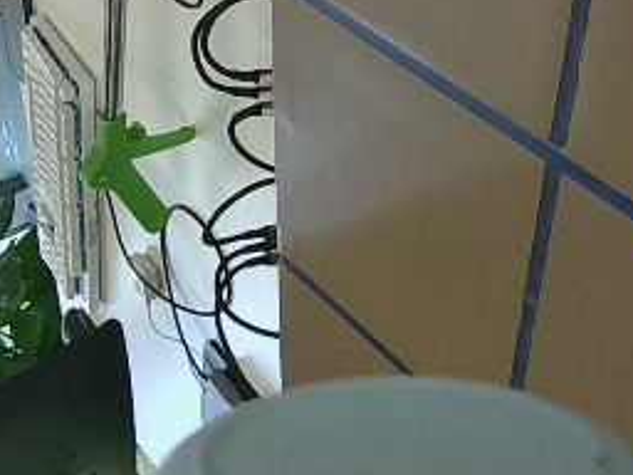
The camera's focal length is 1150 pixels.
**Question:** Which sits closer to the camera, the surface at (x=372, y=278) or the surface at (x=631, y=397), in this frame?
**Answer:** surface at (x=631, y=397)

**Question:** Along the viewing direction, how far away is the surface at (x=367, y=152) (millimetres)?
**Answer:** 707

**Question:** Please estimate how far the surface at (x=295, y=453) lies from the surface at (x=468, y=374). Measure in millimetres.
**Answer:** 583

